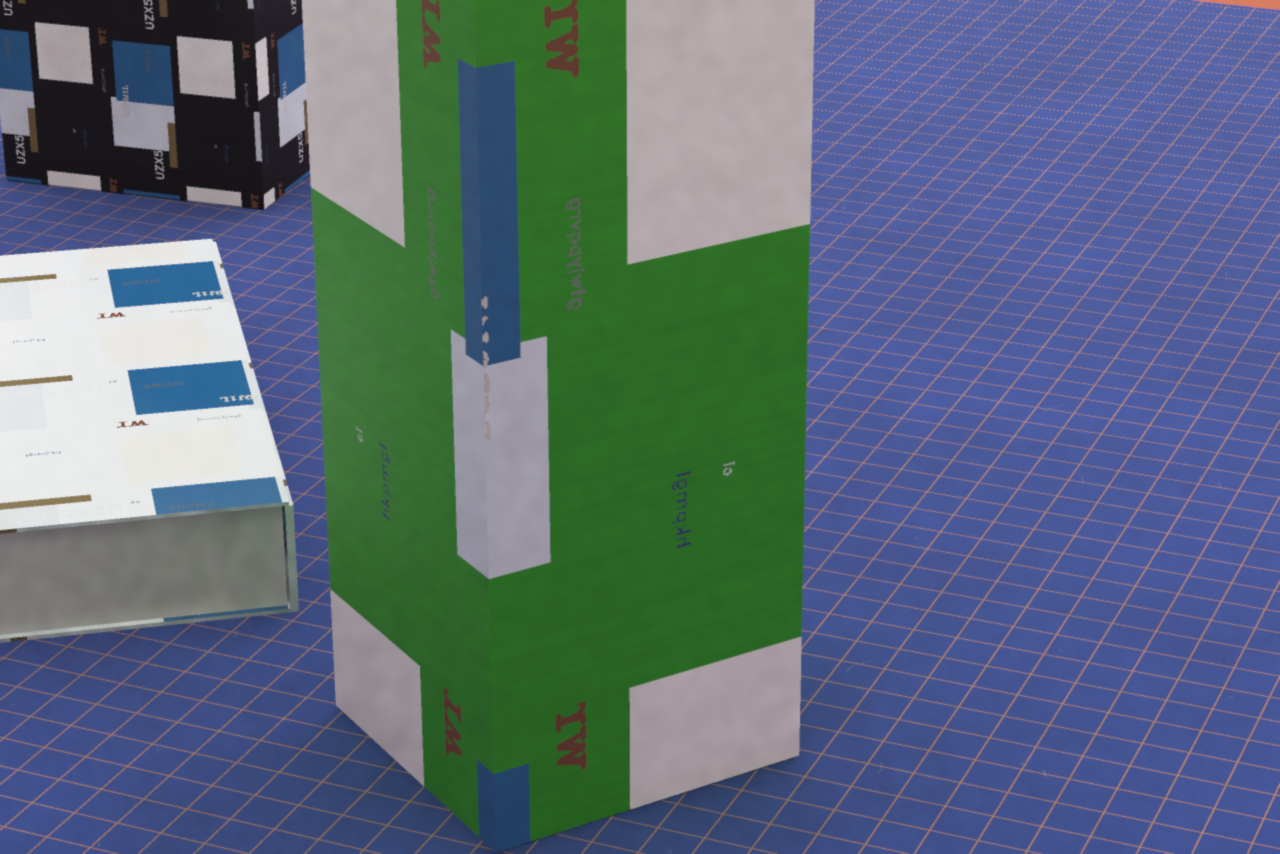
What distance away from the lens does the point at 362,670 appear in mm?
687

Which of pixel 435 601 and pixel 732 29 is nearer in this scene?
pixel 732 29

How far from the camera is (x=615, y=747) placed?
654 mm

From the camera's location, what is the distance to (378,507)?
660 millimetres

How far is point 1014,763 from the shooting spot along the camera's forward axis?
26.82 inches

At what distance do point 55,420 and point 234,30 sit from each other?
238 mm

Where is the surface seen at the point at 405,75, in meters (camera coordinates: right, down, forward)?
(-0.045, -0.068, 0.604)

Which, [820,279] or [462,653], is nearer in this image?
[462,653]

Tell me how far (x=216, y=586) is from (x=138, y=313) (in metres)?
0.128

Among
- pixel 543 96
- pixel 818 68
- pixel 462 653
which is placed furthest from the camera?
pixel 818 68

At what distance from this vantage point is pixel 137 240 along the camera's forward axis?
0.980 metres

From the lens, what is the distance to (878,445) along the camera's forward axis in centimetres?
83.6

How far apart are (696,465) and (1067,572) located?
0.525 feet

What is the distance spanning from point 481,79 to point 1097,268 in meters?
0.413

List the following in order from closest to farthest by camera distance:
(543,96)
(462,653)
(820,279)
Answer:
(543,96) → (462,653) → (820,279)

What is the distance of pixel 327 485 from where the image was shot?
68.1 cm

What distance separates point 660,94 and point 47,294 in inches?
12.10

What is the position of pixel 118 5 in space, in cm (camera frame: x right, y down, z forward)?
(-16.6, -13.4, 99.2)

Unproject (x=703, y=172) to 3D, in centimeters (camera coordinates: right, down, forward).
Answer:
(1.3, -5.0, 61.4)

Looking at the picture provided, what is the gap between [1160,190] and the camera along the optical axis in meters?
1.020

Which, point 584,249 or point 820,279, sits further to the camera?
point 820,279

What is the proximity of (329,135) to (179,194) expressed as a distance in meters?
0.382

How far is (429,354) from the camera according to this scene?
62.2 cm
